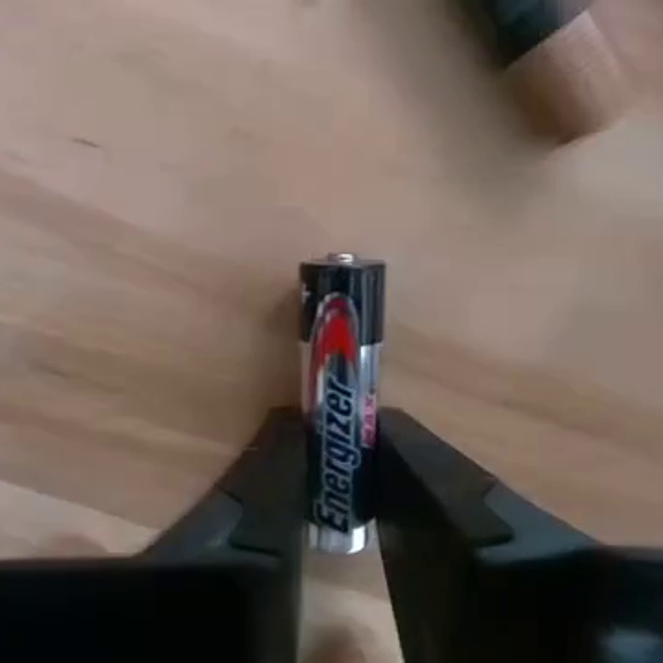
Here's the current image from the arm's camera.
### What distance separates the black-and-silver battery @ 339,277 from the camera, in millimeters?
Somewhere near 87 mm.

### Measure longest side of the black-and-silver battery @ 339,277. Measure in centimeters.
Maybe 4.6 cm.

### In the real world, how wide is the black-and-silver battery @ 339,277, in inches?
Probably around 0.4 in.

